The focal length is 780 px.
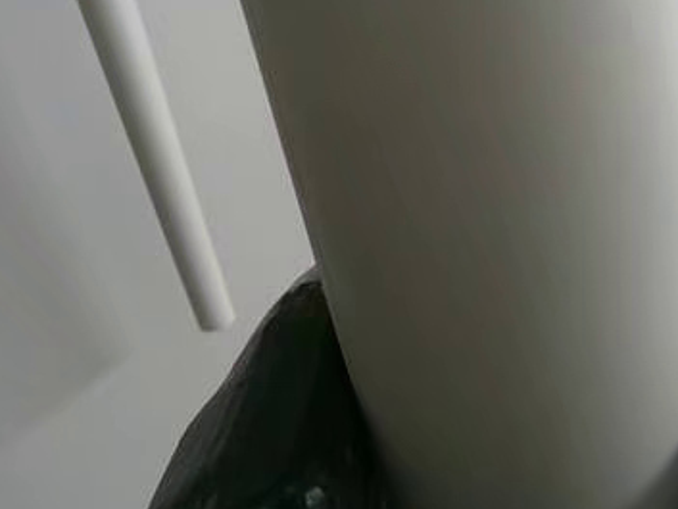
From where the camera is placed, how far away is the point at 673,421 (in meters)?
0.063

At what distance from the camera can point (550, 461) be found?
0.207ft

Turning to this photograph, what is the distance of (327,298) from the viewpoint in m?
0.071

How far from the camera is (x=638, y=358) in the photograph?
60 mm

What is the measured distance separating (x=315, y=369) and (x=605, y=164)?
30 mm

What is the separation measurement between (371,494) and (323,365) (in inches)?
0.53

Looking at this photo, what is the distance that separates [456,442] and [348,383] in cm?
1.1

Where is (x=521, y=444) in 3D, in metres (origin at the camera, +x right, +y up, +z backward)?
(0.015, -0.015, -0.063)

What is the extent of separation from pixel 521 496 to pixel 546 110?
3.3cm

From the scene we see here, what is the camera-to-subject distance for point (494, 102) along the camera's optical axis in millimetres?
54

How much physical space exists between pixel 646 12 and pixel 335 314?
0.119ft

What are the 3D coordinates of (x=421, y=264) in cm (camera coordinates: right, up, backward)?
(0.6, -0.1, -6.0)

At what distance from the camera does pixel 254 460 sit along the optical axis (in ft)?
0.209

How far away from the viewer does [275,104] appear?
64mm

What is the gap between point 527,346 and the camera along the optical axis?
59mm

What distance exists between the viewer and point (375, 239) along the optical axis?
0.061 meters

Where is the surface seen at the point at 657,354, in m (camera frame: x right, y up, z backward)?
(0.025, -0.008, -0.060)
